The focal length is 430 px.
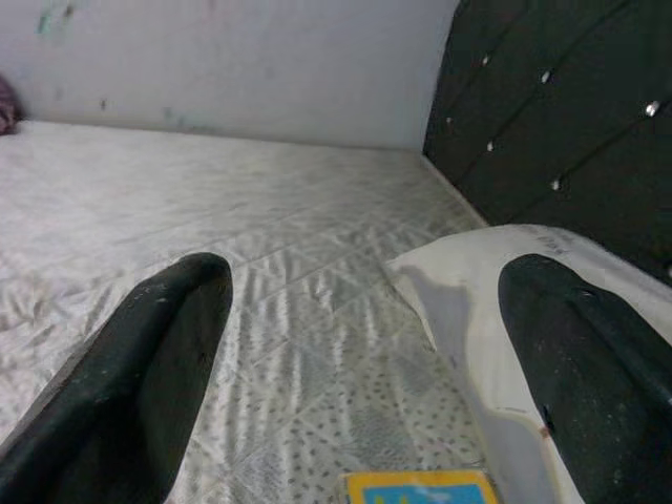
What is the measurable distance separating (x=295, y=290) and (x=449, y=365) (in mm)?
283

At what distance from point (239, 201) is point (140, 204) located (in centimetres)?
21.1

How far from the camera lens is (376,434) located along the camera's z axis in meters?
0.51

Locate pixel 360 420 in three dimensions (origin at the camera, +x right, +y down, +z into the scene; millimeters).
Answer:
(28, 207, 519)

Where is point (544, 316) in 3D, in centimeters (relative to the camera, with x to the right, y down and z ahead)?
(4.1, 1.3, 8.4)

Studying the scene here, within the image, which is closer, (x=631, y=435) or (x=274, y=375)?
(x=631, y=435)

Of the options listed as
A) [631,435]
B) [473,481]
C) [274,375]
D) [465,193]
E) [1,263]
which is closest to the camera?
[631,435]

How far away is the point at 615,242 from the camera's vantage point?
0.68 metres

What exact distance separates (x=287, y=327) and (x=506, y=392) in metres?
0.32

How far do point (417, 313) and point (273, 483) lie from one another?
0.35m

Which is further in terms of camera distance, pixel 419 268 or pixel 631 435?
pixel 419 268

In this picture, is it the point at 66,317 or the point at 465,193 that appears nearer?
the point at 66,317

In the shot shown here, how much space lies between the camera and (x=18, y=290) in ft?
2.10

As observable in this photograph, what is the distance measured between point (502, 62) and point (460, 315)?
0.72 meters

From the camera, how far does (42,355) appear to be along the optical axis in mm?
542

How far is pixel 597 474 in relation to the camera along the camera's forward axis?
0.07 metres

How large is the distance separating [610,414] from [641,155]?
2.408ft

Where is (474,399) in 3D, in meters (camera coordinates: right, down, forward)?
(0.161, 0.176, 0.503)

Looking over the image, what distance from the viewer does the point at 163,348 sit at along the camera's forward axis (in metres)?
0.07

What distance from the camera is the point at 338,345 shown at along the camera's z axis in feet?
2.05

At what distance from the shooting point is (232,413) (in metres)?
0.50

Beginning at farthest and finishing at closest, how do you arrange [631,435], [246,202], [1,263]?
[246,202]
[1,263]
[631,435]

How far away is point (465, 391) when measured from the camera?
1.727 ft
